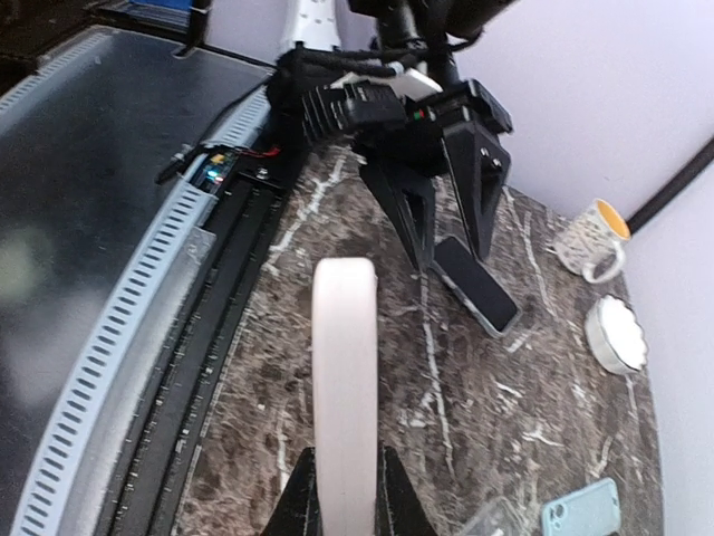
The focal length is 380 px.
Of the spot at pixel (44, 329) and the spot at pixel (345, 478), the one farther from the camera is the spot at pixel (44, 329).
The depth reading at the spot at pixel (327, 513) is 67 millimetres.
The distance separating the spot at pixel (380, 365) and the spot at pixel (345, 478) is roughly 319 millimetres.
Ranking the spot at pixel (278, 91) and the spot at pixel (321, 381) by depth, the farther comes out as the spot at pixel (278, 91).
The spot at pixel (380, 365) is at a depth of 380 millimetres.
